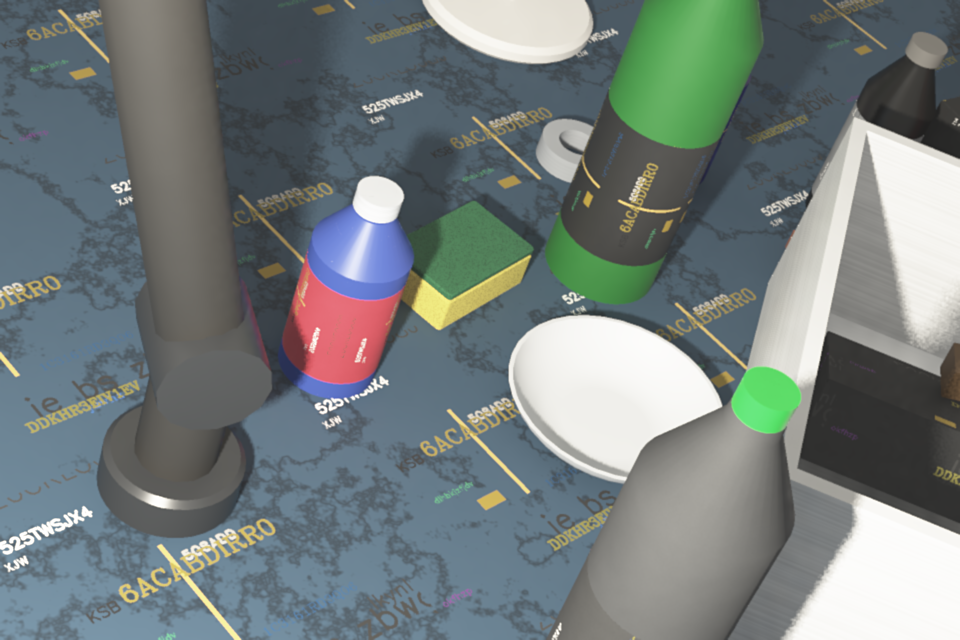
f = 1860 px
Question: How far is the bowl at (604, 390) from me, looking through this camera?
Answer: roughly 134 centimeters

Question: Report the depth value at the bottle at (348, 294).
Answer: roughly 120 centimeters

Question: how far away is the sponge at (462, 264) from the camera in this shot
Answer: roughly 134 centimeters

